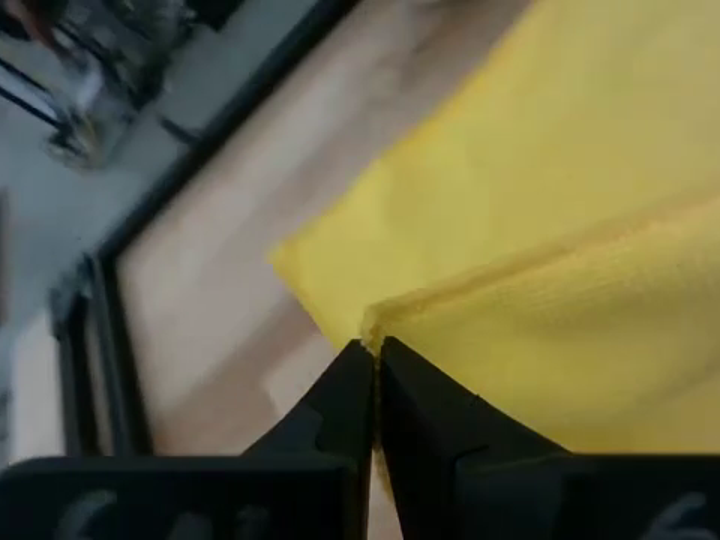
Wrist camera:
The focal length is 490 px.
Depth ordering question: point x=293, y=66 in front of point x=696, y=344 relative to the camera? No.
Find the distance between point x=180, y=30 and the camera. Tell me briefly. The range from the camera to point x=180, y=30 is 268.3 cm.
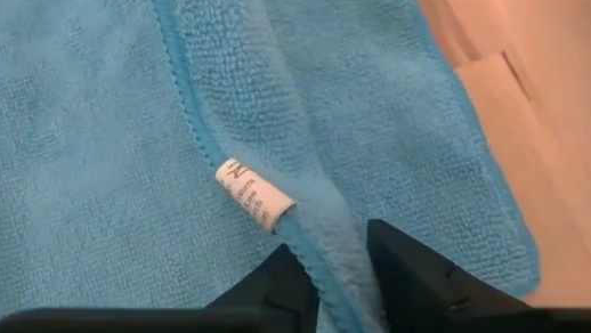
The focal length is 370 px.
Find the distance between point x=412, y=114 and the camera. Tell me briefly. The range from the camera to point x=412, y=114 is 12.6 cm.
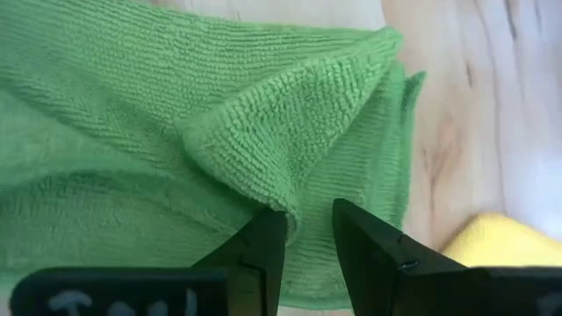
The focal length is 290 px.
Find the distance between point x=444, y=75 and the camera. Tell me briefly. The range from the camera to point x=444, y=75 is 14.2 cm.
